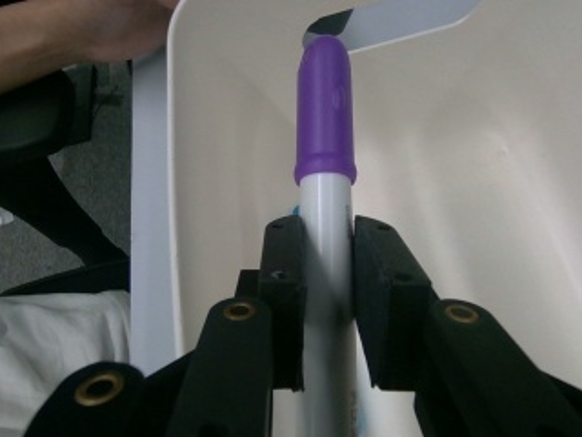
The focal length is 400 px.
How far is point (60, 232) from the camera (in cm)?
47.7
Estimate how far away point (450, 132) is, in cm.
24.8
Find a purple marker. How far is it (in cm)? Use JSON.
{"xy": [326, 172], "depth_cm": 10.9}
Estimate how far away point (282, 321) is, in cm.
7.7
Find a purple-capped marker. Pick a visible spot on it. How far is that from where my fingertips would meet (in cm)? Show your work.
Where the fingertips would meet: pixel (318, 241), depth ≈ 11.2 cm
Purple-capped marker: pixel (326, 139), depth ≈ 11.4 cm
Forward = object depth − fingertip depth = 11.4 − 11.2 = 0.2 cm
Right of the fingertips ≈ 0.2 cm
Down from the fingertips ≈ -2.9 cm
Straight-line distance = √(forward² + right² + down²) = √(0.2² + 0.2² + (-2.9)²) = 2.9 cm
